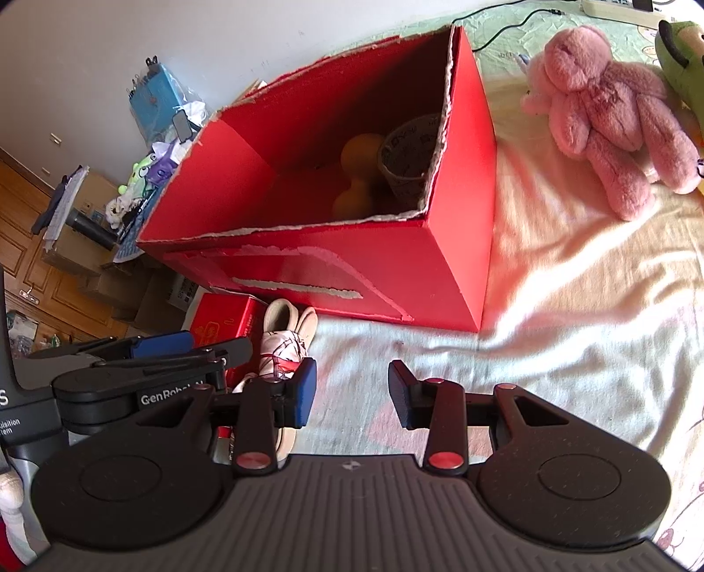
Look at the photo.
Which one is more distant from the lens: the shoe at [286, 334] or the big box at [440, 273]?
The shoe
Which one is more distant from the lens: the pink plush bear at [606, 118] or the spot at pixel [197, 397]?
The pink plush bear at [606, 118]
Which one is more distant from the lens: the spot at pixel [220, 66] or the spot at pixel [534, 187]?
The spot at pixel [220, 66]
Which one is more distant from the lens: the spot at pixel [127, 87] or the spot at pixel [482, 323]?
The spot at pixel [127, 87]
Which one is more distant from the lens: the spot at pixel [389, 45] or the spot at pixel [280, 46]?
The spot at pixel [280, 46]
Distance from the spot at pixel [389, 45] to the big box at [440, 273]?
19.6 centimetres
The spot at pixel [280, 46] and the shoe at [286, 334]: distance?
72.0 centimetres
